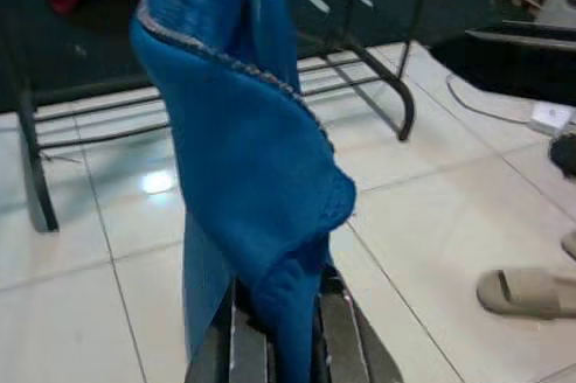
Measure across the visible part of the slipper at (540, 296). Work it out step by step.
Real span ≈ 10.5 cm
Edge pixels: (540, 267), (540, 319)
Span in pixels = 319 - 267 = 52 px
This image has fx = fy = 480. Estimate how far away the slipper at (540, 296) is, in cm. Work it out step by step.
Depth = focal length · real span / span in pixels = 480 · 10.5 / 52 = 96.9 cm
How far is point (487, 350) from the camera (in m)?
0.860
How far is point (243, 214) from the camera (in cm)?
7.6
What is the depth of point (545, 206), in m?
1.106
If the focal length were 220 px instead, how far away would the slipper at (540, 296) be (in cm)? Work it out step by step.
Depth = focal length · real span / span in pixels = 220 · 10.5 / 52 = 44.4 cm
